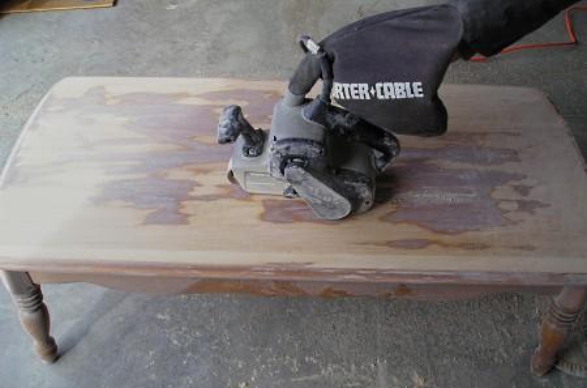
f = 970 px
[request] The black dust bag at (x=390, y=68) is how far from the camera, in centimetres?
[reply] approx. 175.2 centimetres
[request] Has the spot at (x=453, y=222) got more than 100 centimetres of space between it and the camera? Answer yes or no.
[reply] yes
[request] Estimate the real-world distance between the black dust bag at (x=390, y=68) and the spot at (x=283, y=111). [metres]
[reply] approx. 0.254 metres
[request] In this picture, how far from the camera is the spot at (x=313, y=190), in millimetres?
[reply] approx. 1883 millimetres
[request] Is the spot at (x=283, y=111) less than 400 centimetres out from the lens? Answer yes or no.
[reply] yes
